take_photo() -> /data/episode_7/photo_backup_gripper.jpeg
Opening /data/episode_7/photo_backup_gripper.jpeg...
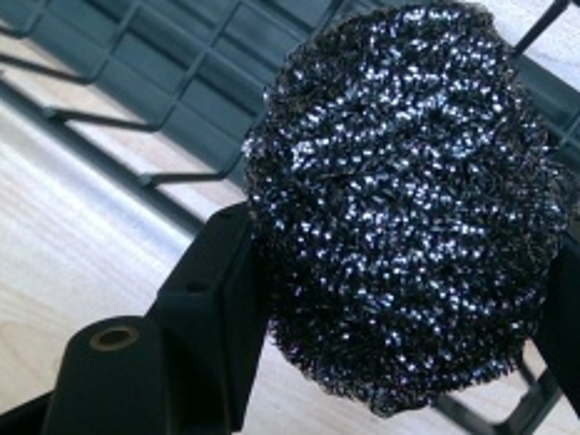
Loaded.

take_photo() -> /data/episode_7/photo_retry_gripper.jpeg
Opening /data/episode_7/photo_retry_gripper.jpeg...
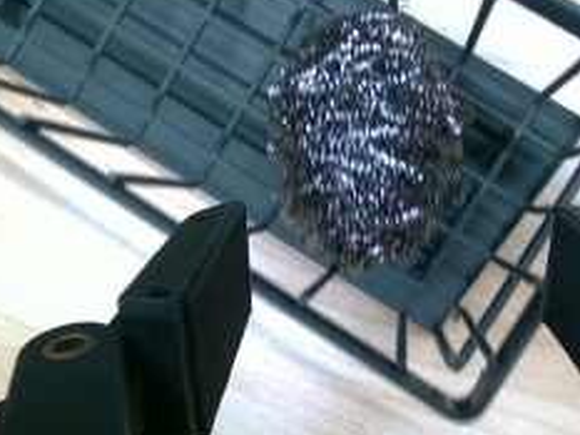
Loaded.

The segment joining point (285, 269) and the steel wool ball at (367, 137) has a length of 10.7 centimetres.
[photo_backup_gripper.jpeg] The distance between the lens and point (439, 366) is 7.1 centimetres.
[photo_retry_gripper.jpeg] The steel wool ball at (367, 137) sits 13.2 centimetres from the camera.
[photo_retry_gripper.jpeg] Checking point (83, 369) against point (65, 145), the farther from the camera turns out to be point (65, 145).
